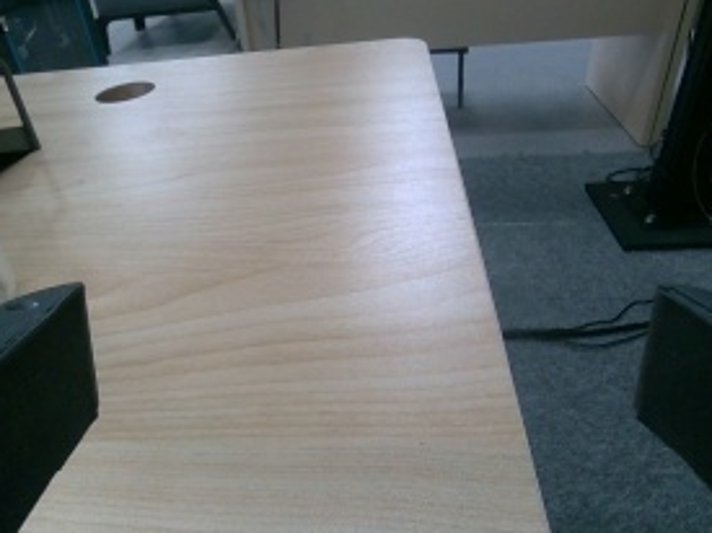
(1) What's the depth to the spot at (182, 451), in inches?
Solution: It's roughly 6.5 inches from the lens.
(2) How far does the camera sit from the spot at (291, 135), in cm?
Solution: Estimated at 34.6 centimetres.
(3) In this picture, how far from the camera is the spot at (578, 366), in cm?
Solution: Looks like 104.2 centimetres.
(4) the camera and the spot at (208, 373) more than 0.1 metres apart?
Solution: yep
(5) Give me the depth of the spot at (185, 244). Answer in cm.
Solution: It's about 25.5 centimetres away.
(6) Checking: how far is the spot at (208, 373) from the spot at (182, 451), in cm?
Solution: About 3.1 centimetres, straight-line.
